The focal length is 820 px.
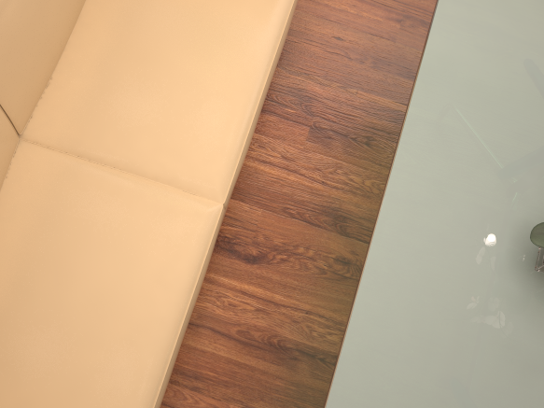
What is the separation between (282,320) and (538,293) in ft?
2.62

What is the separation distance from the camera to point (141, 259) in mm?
2130

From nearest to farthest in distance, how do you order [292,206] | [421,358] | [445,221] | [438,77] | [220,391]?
[421,358] < [445,221] < [438,77] < [220,391] < [292,206]

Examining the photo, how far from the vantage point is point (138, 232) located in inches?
84.9

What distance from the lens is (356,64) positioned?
2899 mm

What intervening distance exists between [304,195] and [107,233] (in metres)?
0.79

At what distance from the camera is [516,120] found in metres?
2.25

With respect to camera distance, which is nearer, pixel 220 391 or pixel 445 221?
pixel 445 221

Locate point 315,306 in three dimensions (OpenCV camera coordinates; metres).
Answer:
(0.14, 0.32, 2.59)

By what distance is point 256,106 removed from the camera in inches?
92.2

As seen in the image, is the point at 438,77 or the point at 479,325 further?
the point at 438,77

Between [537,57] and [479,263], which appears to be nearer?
[479,263]

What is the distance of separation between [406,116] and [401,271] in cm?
43

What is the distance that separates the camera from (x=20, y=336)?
203cm

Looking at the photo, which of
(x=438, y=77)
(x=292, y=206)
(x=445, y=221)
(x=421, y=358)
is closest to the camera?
(x=421, y=358)

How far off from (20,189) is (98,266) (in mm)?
309

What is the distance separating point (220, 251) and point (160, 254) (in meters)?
0.48

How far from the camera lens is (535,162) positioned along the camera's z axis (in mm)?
2218

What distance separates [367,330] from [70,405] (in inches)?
29.5

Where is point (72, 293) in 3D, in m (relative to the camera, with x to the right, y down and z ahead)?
(-0.51, 0.23, 2.08)

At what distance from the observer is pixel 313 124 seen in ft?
9.19

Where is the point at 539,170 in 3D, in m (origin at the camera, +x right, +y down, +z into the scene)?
(0.70, -0.09, 2.21)

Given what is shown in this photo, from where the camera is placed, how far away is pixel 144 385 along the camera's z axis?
2026 mm
